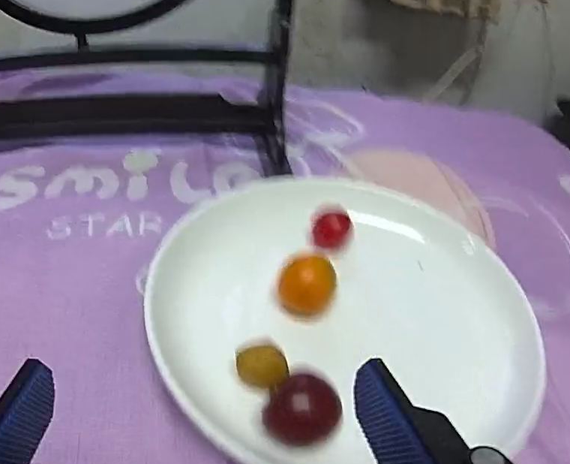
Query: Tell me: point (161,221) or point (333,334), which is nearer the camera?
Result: point (333,334)
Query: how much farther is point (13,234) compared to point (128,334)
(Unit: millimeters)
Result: 42
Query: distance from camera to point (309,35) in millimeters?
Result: 1002
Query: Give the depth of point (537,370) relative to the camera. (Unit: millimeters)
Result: 249
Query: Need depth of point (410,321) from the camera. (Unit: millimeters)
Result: 306
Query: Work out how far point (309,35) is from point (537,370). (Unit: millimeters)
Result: 928
